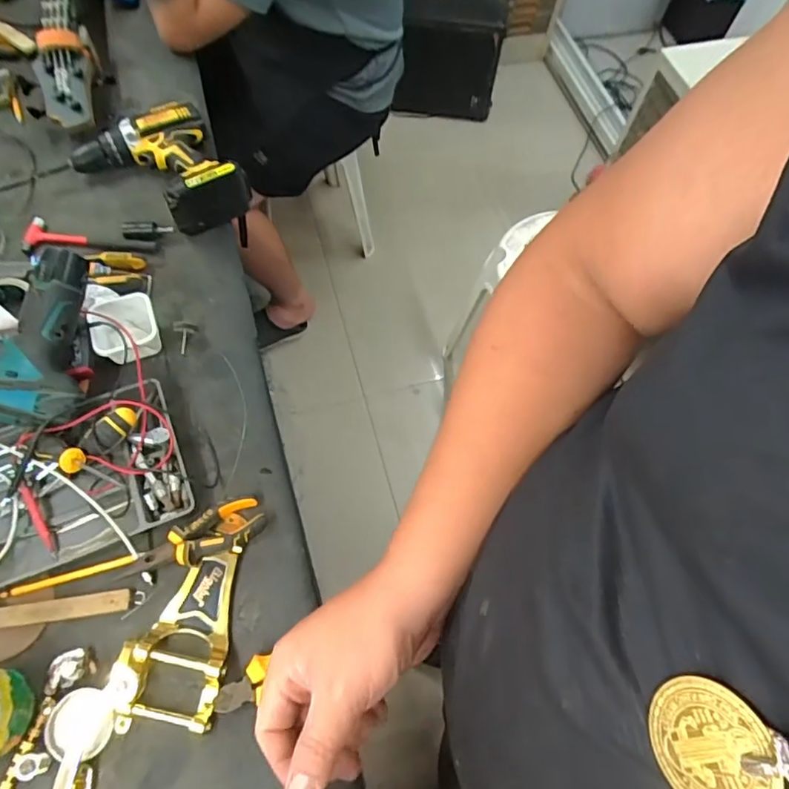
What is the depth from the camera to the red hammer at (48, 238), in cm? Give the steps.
Opposite edges: (21, 245), (157, 243)
Actual size across the view ≈ 19.0 cm
Apparent size = √((157 − 21)² + (245 − 243)²) = 136 px
Focal length ≈ 550 px
Distance = focal length × actual size ÷ apparent size = 550 × 19.0 ÷ 136 = 76.8 cm
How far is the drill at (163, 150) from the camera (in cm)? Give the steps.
Opposite edges: (77, 147), (245, 245)
Actual size across the view ≈ 27.7 cm
Apparent size = √((245 − 77)² + (245 − 147)²) = 194 px
Distance = focal length × actual size ÷ apparent size = 550 × 27.7 ÷ 194 = 78.5 cm
